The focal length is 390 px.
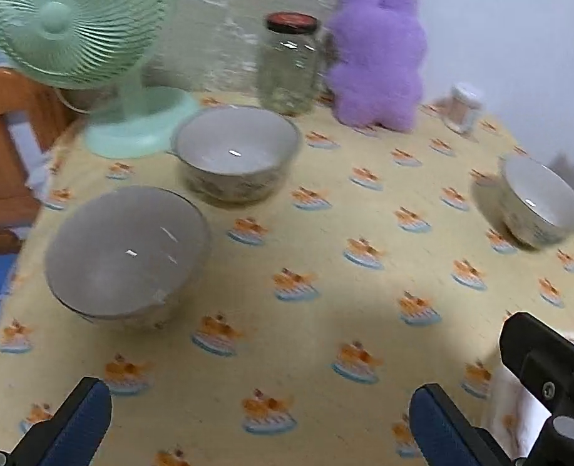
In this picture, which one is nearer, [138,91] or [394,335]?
[394,335]

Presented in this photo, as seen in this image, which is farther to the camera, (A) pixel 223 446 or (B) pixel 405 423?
(B) pixel 405 423

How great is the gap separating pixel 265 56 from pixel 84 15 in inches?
10.40

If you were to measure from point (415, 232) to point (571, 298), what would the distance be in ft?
0.707

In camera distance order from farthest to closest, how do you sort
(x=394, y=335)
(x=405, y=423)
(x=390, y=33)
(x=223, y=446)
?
(x=390, y=33) > (x=394, y=335) > (x=405, y=423) > (x=223, y=446)

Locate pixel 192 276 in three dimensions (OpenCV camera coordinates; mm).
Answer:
(-64, 29, 255)

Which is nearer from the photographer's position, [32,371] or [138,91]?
[32,371]

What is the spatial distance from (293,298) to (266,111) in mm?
207

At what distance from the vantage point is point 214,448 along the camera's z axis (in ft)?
0.776

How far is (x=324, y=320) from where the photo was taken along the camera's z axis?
1.044ft

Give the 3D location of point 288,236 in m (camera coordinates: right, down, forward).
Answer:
(0.002, 0.003, 0.380)

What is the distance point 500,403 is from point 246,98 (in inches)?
20.34

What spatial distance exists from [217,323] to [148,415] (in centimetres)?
9.5

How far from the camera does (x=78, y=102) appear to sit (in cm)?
55.4

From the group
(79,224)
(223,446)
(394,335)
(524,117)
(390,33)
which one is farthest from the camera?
(524,117)

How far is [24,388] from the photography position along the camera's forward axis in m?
0.242

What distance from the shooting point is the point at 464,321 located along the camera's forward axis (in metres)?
0.328

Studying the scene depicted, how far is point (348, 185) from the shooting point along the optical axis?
0.442m

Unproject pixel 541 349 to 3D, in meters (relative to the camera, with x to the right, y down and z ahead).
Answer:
(0.076, 0.032, 0.092)

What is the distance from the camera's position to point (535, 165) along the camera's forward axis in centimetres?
41.3

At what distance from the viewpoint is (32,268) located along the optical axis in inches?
12.66

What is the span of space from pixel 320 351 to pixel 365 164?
262 mm

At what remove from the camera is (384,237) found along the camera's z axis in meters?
0.391
